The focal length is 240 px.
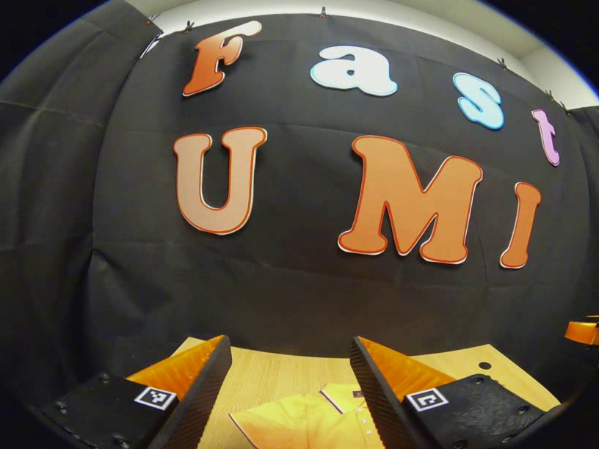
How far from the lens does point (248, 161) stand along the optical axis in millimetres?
578

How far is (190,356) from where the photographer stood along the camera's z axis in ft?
0.338

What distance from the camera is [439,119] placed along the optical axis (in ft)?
1.615

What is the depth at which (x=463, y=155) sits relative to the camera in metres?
0.497

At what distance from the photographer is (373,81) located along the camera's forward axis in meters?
0.500

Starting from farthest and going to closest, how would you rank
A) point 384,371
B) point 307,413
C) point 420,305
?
1. point 420,305
2. point 307,413
3. point 384,371

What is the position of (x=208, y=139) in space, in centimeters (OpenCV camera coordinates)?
(-25.4, -27.6, 58.9)

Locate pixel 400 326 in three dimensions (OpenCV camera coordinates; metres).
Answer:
(0.302, 0.334, 0.587)

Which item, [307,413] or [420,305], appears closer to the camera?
[307,413]

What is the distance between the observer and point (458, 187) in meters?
0.490

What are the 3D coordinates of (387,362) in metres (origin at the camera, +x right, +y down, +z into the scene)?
(0.049, 0.084, 0.100)

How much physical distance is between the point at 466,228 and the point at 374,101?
440 mm

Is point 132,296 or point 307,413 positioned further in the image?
point 132,296

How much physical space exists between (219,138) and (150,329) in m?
0.717

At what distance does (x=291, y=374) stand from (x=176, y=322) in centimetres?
40.9

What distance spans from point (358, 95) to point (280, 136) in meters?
0.245

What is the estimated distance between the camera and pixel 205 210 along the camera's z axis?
23.90 inches

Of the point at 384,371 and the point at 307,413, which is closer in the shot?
the point at 384,371

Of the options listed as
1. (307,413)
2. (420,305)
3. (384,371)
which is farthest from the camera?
(420,305)

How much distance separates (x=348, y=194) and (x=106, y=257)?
76.4 cm

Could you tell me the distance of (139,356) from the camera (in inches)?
21.75

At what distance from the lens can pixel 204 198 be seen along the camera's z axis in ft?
1.993

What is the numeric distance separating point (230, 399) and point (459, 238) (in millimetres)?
737
